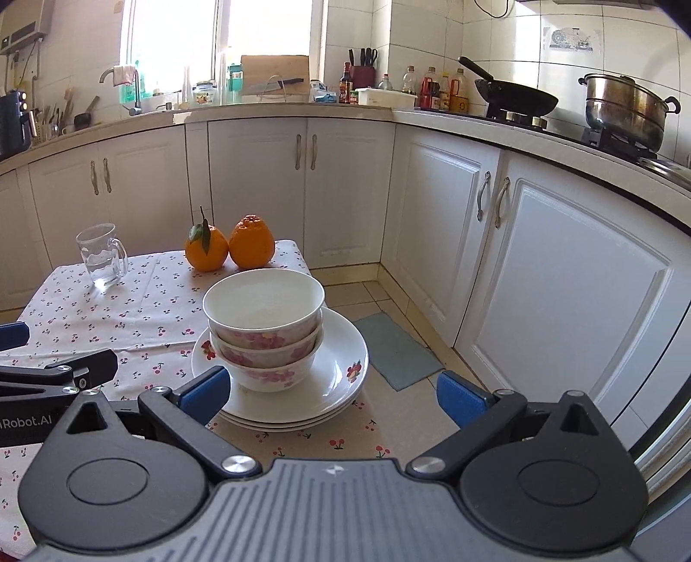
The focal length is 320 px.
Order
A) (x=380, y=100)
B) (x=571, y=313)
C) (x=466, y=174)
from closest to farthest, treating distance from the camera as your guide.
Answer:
(x=571, y=313)
(x=466, y=174)
(x=380, y=100)

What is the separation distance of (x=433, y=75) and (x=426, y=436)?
61.61 inches

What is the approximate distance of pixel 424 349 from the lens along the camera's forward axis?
3.953ft

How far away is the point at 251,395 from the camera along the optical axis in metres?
0.298

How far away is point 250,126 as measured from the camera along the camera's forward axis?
1055 mm

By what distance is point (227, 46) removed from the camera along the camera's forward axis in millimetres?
1248

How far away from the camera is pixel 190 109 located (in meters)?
0.918

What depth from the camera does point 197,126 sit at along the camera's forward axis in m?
0.990

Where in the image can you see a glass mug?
[102, 255]

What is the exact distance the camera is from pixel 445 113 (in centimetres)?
86.8

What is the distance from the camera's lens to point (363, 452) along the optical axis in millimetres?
275

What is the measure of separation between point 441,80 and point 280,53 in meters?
0.855

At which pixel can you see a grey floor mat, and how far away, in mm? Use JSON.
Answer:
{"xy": [400, 350], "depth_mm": 1198}

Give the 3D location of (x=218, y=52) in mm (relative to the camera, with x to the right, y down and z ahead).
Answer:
(-608, -1279, 1237)

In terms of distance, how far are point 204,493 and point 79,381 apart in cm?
12.2

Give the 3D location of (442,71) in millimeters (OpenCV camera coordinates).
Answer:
(551, -1153, 1281)

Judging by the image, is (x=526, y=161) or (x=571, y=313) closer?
(x=571, y=313)

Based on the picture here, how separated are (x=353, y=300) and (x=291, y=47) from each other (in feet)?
4.624

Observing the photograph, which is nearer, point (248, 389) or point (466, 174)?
point (248, 389)
